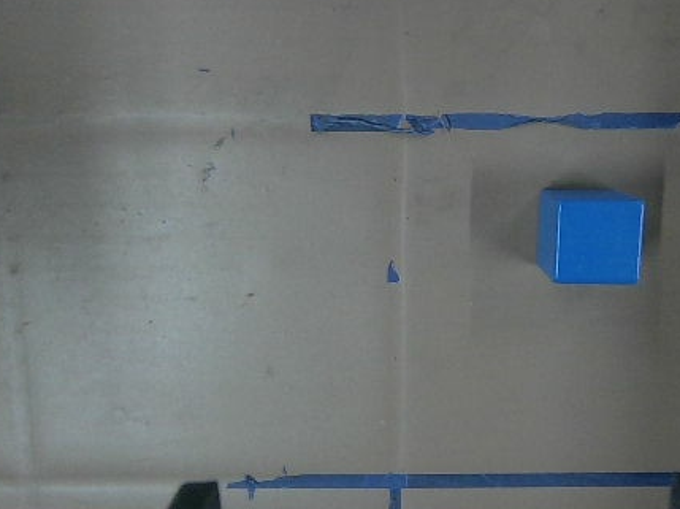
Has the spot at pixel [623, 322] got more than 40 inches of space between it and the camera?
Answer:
Nope.
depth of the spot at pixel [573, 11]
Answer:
17.0 inches.
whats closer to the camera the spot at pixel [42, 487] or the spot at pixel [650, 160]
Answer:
The spot at pixel [650, 160].
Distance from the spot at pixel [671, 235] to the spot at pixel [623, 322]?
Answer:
2.5 inches.
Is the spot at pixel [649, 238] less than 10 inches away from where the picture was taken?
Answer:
Nope.
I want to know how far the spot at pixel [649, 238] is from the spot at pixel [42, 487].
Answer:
17.1 inches.
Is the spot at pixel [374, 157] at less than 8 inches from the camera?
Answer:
Nope.
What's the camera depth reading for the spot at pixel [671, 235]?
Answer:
17.9 inches.
